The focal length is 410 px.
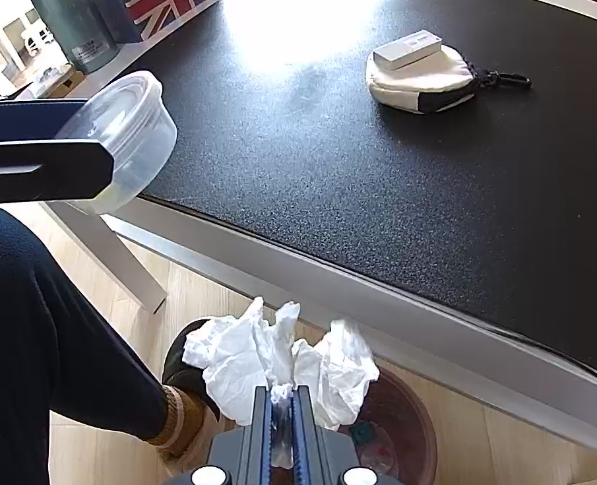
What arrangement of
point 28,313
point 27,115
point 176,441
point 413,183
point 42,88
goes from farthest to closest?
point 176,441 > point 42,88 > point 28,313 > point 413,183 > point 27,115

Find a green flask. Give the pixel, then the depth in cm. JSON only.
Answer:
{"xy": [72, 21], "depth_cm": 37.9}

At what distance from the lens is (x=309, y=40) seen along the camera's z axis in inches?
13.60

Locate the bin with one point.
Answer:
(407, 433)

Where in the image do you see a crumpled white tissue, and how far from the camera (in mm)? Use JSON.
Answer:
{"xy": [275, 357], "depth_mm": 133}

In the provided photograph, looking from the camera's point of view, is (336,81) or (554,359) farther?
(336,81)

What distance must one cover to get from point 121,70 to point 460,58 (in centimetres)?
35.5

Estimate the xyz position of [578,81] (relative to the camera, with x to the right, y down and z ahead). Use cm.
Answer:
(23.1, -14.2, 25.8)

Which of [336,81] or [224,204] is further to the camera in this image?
[336,81]

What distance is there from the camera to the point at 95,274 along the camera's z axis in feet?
2.808

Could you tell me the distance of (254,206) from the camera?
0.229 m

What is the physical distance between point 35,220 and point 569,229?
1261 millimetres

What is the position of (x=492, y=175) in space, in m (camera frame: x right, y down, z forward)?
(0.110, -0.041, 0.211)

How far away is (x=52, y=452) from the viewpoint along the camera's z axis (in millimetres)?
602

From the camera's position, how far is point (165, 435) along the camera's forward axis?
0.451 meters

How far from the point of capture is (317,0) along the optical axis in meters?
0.413

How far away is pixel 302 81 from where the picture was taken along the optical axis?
0.301 m

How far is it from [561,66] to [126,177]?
34.5 centimetres

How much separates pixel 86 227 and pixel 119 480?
429 millimetres

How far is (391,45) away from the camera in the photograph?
26.9 centimetres
